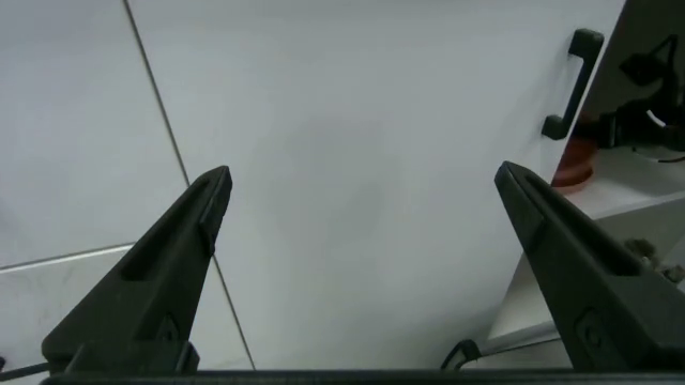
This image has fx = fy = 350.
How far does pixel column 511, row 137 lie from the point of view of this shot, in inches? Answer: It's 12.7 inches away.
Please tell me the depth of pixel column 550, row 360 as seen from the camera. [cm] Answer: Pixel column 550, row 360 sits about 72.9 centimetres away.
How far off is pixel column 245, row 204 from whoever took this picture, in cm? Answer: Around 29.2 centimetres.
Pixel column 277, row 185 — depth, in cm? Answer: The depth is 28.8 centimetres.
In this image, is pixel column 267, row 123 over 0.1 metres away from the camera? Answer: Yes.
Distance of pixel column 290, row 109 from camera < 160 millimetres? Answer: No.
